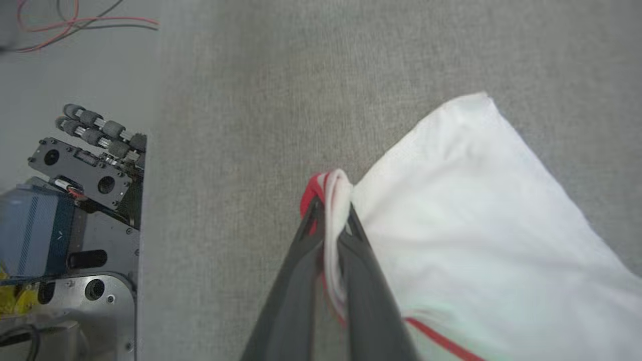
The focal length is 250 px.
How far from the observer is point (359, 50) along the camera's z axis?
0.139 meters

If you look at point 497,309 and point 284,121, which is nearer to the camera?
point 497,309

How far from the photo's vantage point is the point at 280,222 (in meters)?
0.122

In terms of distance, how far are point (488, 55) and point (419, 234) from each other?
10.4cm

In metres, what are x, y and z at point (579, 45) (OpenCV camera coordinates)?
(0.144, -0.074, 0.128)

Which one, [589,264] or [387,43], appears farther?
[387,43]

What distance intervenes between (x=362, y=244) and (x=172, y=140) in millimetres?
129

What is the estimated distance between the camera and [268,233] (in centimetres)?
12.2

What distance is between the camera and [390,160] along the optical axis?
11.8 cm

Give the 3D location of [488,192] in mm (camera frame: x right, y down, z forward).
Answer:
(77, 6, 111)

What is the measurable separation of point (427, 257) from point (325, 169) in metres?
0.061

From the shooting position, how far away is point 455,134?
11.8 centimetres

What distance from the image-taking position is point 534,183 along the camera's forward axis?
11.0cm

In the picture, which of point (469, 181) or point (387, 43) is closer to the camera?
point (469, 181)

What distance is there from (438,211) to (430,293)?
3.5 centimetres

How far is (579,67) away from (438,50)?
7.5cm

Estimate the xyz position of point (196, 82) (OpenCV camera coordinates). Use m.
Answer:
(-0.076, -0.060, 0.152)

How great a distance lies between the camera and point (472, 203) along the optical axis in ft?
0.363

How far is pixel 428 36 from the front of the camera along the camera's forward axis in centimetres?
13.6

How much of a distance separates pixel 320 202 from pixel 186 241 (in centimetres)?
8.0

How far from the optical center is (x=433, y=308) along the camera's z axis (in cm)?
10.2
